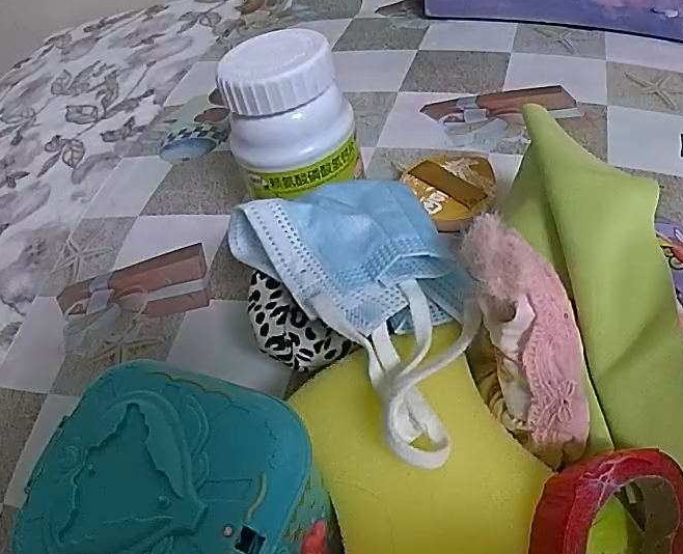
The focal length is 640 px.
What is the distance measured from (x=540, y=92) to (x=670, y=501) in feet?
0.968

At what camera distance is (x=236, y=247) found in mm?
258

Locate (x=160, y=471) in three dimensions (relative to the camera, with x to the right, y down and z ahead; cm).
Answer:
(-4.9, 4.8, 15.8)

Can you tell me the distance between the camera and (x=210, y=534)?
14.6 centimetres

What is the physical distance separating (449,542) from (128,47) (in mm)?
571

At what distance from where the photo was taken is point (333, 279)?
0.749 ft

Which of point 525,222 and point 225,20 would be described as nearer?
point 525,222

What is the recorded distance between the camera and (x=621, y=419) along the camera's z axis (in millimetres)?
185

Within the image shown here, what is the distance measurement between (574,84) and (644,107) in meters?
0.048

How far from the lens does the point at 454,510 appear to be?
0.574 ft

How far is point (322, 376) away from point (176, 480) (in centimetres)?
8.0

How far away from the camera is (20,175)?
1.529 feet

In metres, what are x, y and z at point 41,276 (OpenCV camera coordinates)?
(-0.187, -0.011, 0.370)

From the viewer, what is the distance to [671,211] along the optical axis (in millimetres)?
303

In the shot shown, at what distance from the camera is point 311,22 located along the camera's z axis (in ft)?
1.706

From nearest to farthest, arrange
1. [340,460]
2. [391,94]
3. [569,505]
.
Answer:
1. [569,505]
2. [340,460]
3. [391,94]

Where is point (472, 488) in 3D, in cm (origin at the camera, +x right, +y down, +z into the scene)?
(3.9, 6.2, 17.8)

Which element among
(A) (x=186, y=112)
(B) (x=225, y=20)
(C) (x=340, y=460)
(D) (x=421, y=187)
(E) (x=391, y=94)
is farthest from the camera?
(B) (x=225, y=20)

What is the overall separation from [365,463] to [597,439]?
7.4 centimetres

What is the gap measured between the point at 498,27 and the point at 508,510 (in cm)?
40.0

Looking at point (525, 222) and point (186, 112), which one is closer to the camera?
point (525, 222)

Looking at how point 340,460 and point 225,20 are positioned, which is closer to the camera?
point 340,460

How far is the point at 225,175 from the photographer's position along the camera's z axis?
38.9cm
